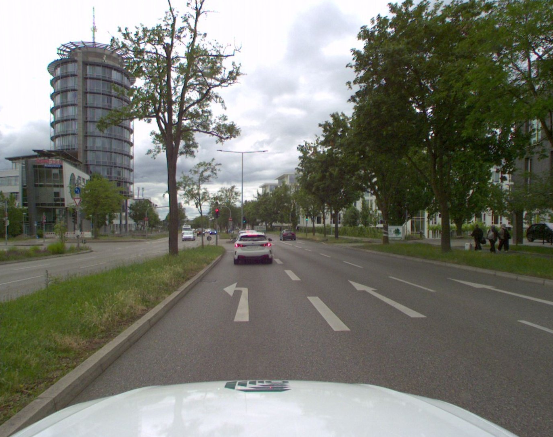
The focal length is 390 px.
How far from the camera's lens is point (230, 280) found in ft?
39.0

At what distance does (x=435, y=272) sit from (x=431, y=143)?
10008mm

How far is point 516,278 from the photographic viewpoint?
11.3 metres

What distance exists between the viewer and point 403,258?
19.3 meters

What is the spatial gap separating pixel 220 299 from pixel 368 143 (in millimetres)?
12127

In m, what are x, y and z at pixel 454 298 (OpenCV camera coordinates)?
(3.71, 1.67, 8.45)

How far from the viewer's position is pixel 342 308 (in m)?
7.54

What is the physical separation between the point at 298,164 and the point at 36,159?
5674 cm

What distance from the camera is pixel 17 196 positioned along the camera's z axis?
238 ft

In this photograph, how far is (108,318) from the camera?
6.02 m

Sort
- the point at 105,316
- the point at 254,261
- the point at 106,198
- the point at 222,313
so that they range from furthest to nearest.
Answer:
the point at 106,198 → the point at 254,261 → the point at 222,313 → the point at 105,316

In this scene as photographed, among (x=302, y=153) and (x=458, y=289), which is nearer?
(x=458, y=289)

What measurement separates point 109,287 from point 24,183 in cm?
8107

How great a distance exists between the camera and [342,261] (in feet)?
60.2

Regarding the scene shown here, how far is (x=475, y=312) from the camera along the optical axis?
23.2 ft

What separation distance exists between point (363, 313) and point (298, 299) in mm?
1809

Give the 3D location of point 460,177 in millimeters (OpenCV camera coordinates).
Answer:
(18322, -3978, 40792)

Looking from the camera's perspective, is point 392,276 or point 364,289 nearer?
point 364,289

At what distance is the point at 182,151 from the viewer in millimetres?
18286

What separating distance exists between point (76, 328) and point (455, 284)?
9.12m

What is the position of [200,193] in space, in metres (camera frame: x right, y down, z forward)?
(-5.14, -1.64, 25.75)

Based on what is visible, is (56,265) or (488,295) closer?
(488,295)

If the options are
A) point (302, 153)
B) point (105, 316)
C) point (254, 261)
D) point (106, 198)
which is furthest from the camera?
point (106, 198)
